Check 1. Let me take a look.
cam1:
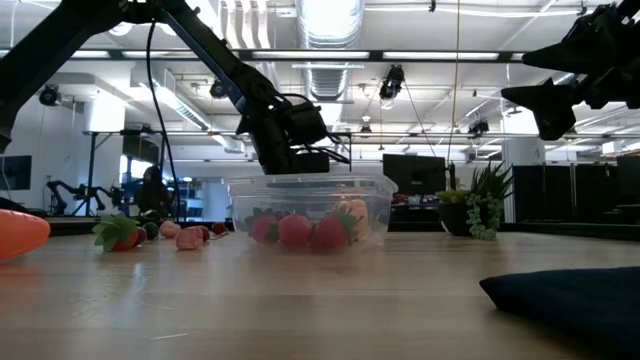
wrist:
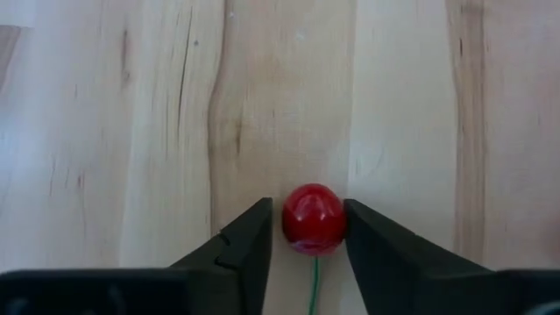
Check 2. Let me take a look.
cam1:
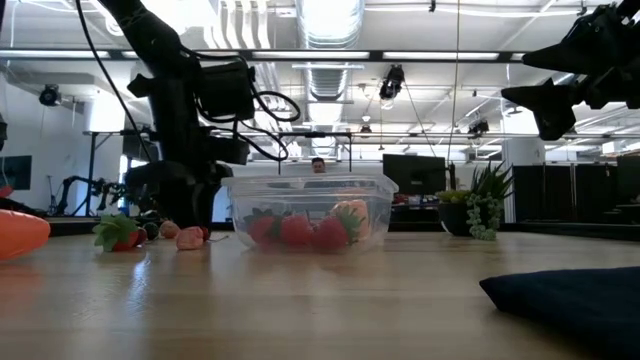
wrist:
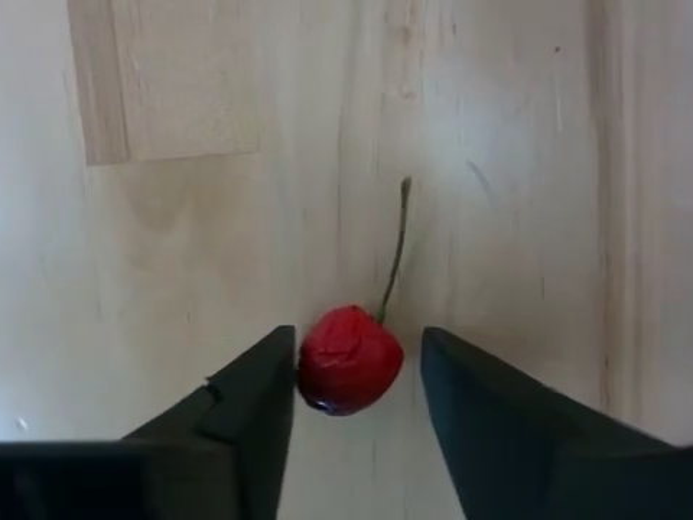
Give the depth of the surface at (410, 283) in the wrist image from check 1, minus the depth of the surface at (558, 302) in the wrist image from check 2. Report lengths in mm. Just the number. -52
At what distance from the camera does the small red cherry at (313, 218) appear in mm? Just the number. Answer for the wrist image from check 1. 95
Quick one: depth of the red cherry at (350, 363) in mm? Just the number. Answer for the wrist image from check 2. 99
